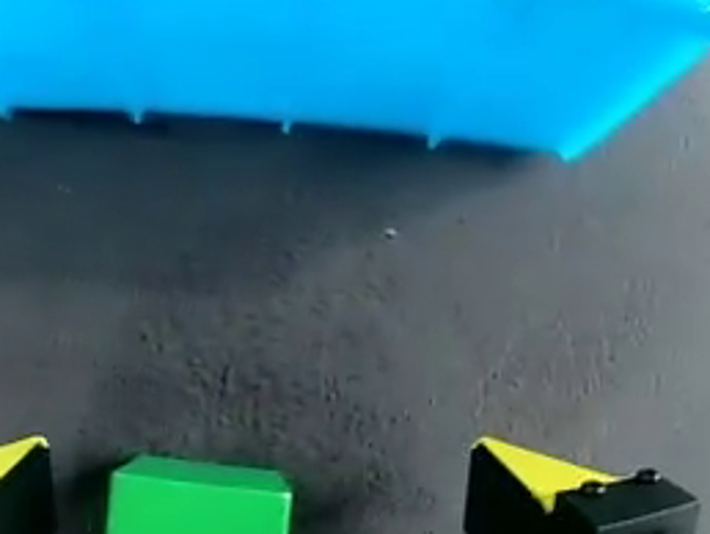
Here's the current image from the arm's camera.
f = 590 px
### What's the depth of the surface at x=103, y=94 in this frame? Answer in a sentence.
The surface at x=103, y=94 appears at a camera distance of 0.115m.

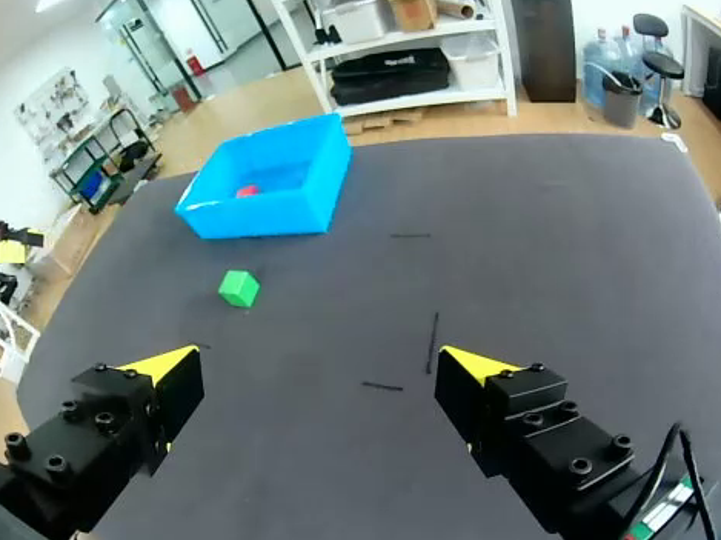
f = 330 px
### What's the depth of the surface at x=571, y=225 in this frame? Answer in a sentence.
The surface at x=571, y=225 appears at a camera distance of 0.288m.

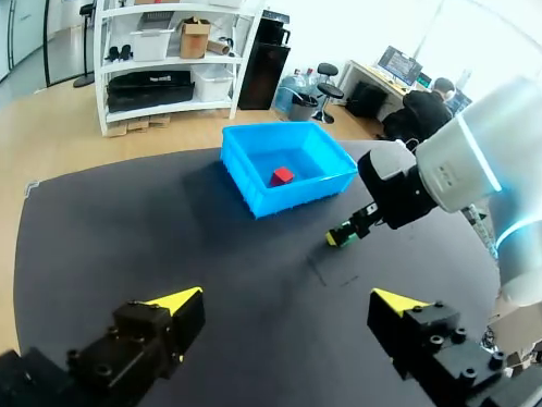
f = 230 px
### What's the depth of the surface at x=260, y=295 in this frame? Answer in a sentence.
The surface at x=260, y=295 appears at a camera distance of 0.293m.

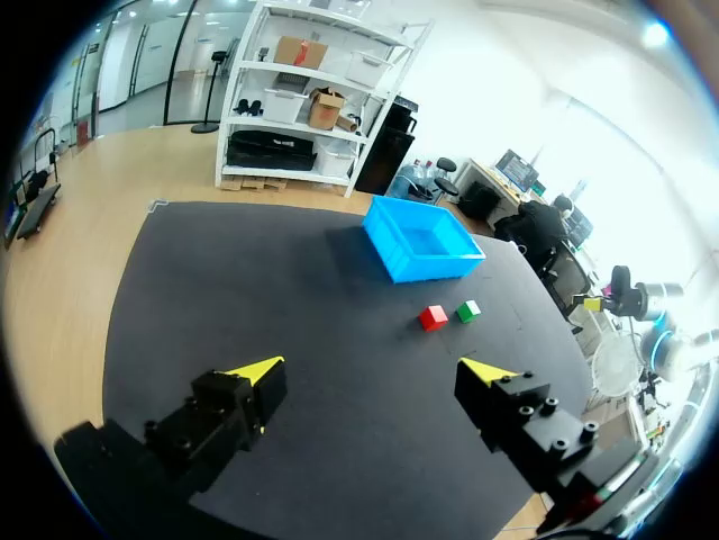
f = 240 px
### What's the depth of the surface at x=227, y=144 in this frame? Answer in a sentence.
The surface at x=227, y=144 appears at a camera distance of 1.331m.

